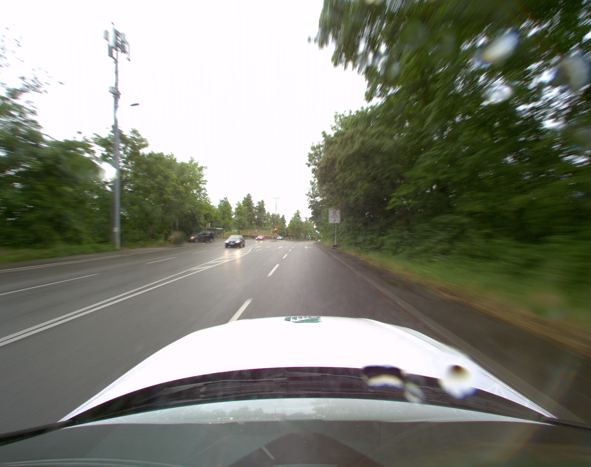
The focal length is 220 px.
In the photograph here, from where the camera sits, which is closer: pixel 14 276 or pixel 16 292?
pixel 16 292

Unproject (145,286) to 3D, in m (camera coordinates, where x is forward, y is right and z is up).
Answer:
(6.25, -4.35, -1.53)

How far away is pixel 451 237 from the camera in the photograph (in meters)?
8.44

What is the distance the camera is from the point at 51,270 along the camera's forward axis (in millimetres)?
9332

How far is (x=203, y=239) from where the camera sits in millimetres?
37745

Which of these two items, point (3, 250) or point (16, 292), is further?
point (3, 250)

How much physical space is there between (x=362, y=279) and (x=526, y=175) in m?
7.20

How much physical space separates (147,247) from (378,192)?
21920 millimetres

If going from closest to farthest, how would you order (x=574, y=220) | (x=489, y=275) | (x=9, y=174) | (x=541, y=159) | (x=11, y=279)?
(x=489, y=275) < (x=574, y=220) < (x=11, y=279) < (x=541, y=159) < (x=9, y=174)

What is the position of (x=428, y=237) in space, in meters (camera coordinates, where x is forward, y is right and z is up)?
(8.82, 5.15, -0.22)

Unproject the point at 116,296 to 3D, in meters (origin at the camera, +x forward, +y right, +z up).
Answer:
(5.46, -4.53, -1.56)

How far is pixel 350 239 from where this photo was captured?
56.9ft

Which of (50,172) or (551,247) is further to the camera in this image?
(50,172)

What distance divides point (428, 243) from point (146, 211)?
28.2 meters

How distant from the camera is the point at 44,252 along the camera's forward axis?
1253cm

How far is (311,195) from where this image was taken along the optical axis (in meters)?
20.1

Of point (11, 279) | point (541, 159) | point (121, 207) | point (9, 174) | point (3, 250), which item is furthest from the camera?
point (121, 207)

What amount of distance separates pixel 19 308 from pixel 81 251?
13.2 m

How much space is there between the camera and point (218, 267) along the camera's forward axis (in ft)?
31.8

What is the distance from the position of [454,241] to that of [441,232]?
50 centimetres

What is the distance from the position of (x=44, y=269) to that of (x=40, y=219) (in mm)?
6321

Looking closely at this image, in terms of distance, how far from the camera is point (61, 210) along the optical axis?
14129mm

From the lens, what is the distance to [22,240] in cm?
1244
